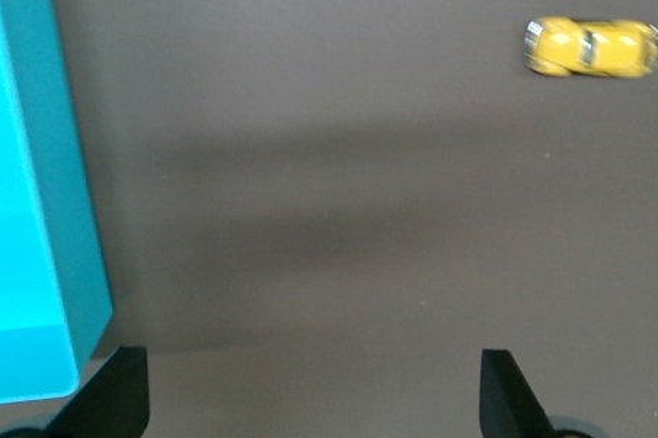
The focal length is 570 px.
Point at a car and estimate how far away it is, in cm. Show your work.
Pixel: (567, 45)
Opposite edges: (593, 19), (593, 74)
Size in pixels = 74 - 19 = 55 px
True size ~ 4.5 cm
Depth = focal length * true size / size in pixels = 570 * 4.5 / 55 = 46.6 cm
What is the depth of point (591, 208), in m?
0.53
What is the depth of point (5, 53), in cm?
37.7
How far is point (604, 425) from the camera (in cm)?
58.5
